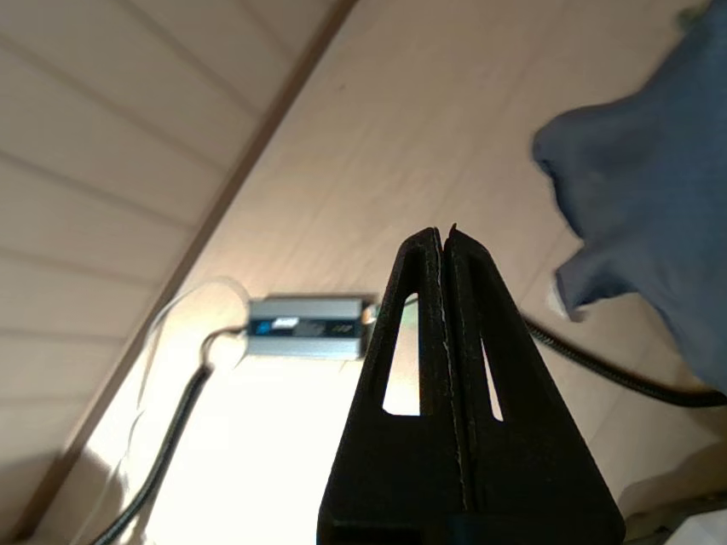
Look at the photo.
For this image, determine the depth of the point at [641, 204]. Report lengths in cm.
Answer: 35.5
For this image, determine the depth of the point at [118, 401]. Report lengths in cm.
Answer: 111.5
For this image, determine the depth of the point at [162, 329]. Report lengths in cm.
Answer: 114.2
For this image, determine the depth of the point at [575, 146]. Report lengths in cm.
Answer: 44.5
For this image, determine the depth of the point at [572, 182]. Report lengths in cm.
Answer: 44.6
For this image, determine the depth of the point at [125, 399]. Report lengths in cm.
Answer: 111.2
